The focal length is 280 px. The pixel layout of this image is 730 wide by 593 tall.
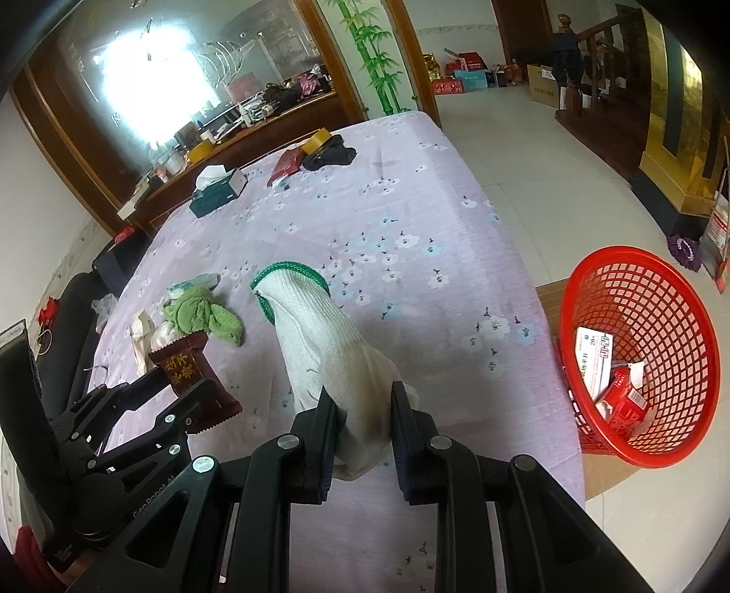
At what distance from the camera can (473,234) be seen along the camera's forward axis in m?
0.285

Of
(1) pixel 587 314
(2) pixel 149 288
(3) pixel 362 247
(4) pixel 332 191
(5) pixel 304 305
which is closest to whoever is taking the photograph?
(5) pixel 304 305

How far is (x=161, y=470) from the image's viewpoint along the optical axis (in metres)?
0.090

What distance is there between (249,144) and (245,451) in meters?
0.956

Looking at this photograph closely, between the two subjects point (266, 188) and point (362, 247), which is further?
point (266, 188)

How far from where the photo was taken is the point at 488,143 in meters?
1.733

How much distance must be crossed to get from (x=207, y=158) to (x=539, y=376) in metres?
1.118

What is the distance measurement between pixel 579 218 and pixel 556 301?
1.424 meters

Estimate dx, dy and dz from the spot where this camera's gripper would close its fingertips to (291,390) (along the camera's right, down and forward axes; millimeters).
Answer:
(-68, 37, 132)

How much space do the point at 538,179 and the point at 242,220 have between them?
1751 mm

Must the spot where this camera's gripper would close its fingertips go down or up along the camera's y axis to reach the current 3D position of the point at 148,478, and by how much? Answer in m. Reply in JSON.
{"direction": "down", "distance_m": 0.038}

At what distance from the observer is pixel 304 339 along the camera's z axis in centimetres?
12.1

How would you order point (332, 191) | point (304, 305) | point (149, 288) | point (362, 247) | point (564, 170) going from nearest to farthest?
point (304, 305) → point (362, 247) → point (332, 191) → point (149, 288) → point (564, 170)

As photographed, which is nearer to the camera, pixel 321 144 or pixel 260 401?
pixel 260 401

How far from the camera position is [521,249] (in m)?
1.146

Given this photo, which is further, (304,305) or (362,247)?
(362,247)

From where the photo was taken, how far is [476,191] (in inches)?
12.85

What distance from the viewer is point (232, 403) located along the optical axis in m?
0.183

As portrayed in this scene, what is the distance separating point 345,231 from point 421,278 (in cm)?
14.3

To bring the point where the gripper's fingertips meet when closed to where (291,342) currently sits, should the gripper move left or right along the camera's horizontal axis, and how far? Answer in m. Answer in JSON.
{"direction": "left", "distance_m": 0.034}

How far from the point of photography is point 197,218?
0.635 metres

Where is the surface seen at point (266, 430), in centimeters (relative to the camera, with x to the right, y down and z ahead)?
(-9.1, 11.2, 24.5)

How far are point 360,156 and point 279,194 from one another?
18.0 centimetres

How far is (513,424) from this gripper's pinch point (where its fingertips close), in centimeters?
12.7

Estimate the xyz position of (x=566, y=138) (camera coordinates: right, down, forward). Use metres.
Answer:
(1.754, -1.498, 1.524)

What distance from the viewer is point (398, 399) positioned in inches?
3.87

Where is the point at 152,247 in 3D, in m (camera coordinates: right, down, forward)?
(-0.667, -0.219, 0.698)
